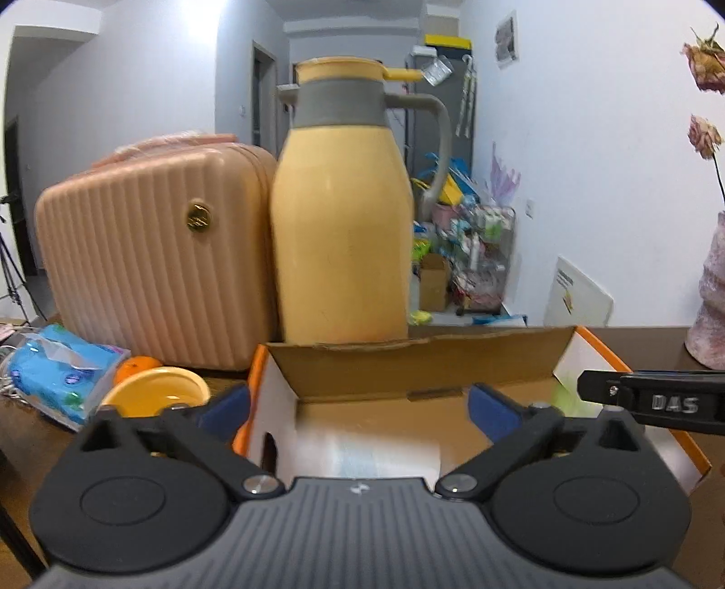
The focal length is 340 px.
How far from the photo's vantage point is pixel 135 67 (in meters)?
1.82

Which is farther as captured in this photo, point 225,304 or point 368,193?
point 225,304

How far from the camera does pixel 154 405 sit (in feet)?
0.78

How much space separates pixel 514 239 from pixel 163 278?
74.08 inches

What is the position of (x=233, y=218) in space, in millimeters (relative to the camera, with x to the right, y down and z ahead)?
(-110, -72, 271)

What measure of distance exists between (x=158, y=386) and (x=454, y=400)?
277mm

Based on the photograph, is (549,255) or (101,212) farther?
(549,255)

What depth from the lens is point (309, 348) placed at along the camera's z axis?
0.29 m

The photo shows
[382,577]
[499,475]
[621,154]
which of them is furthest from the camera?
[621,154]

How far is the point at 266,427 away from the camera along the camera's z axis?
23.2cm

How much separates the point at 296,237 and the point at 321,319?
0.08 metres

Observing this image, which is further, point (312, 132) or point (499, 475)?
point (312, 132)

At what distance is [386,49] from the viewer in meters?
3.45

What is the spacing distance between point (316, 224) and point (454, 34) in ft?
11.82

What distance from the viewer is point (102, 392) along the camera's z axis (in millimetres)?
254

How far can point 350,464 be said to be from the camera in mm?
259

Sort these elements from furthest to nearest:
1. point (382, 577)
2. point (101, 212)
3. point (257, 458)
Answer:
point (101, 212)
point (257, 458)
point (382, 577)

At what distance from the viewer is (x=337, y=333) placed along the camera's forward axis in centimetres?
31.9

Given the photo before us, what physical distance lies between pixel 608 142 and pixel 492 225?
915 millimetres

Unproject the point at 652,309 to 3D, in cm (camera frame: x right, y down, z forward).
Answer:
(83.9, 2.0, 70.6)

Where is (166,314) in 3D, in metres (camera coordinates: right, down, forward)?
(-0.201, 0.012, 0.310)

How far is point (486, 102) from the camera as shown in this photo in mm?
2077

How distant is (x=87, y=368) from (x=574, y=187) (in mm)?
1537
